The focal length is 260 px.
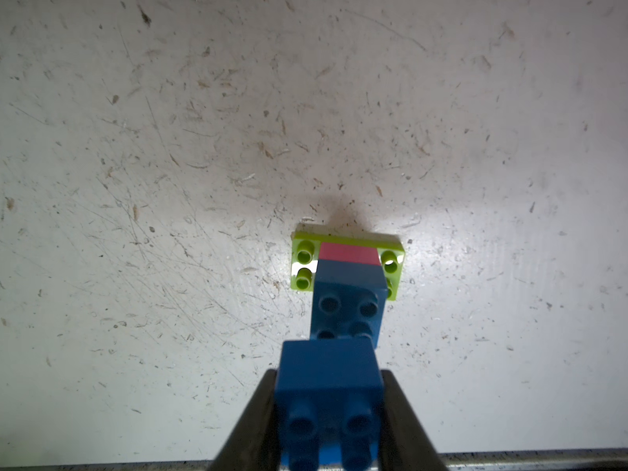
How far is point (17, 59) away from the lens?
0.451 feet

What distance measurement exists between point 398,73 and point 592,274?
0.156 meters

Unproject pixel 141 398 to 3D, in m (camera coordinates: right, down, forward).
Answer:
(-0.138, 0.122, 0.219)

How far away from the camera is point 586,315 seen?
0.504 ft

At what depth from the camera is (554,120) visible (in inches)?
4.70

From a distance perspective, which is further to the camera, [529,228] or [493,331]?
[493,331]

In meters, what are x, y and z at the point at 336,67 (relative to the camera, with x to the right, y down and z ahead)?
(0.011, -0.073, 0.123)

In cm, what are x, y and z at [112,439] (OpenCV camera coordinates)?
(-17.6, 16.9, 24.2)

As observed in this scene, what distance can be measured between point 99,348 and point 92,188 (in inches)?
4.63

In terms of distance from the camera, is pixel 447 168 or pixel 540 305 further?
pixel 540 305

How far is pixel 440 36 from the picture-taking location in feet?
0.372

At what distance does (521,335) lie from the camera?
16.3 centimetres

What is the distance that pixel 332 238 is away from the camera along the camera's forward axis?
0.490 feet

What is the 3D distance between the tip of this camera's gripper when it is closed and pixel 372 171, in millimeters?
96

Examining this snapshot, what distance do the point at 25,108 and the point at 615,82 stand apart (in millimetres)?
289

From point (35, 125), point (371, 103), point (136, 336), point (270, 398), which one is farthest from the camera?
point (136, 336)

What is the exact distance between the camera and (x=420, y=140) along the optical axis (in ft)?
0.424

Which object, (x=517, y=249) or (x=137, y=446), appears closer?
(x=517, y=249)

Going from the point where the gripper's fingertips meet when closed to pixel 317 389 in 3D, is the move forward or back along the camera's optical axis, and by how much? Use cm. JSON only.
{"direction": "back", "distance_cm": 2.5}

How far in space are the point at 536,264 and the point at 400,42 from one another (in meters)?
0.137

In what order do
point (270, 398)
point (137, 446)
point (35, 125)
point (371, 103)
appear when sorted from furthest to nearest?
point (137, 446)
point (35, 125)
point (371, 103)
point (270, 398)

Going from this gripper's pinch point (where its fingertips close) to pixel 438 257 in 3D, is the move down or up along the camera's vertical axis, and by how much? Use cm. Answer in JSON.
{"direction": "up", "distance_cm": 3.9}

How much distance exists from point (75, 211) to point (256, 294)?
4.55 inches

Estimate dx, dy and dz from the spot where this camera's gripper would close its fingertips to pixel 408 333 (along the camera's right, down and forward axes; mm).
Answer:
(57, 11, 77)

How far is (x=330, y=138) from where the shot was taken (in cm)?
13.4

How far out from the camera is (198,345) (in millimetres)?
193

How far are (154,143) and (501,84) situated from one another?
17.5 cm
